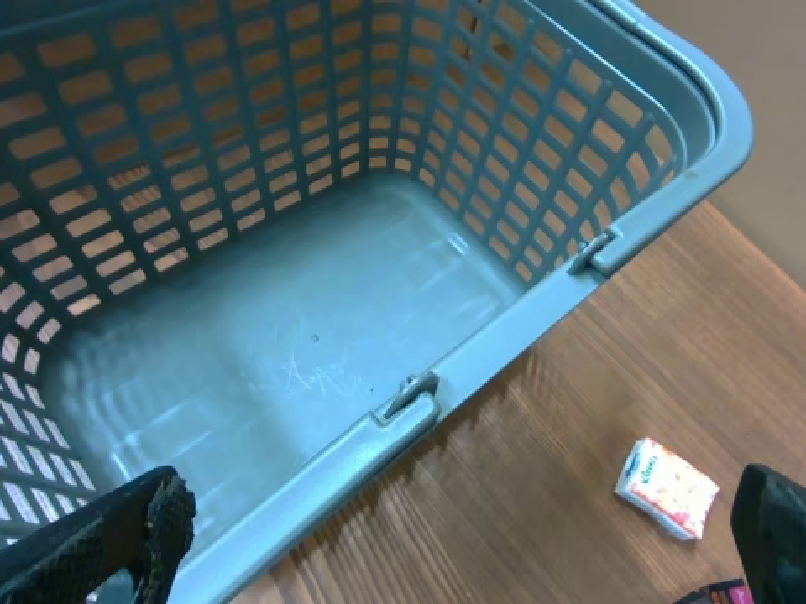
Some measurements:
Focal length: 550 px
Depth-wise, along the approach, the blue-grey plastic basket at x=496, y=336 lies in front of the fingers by 107 mm.
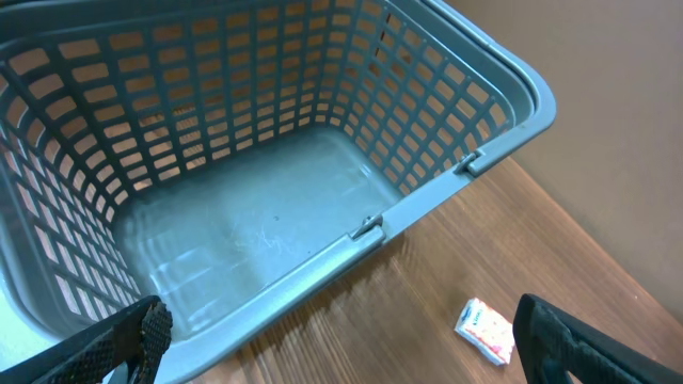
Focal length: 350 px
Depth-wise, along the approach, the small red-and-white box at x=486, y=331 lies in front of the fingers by 249 mm.
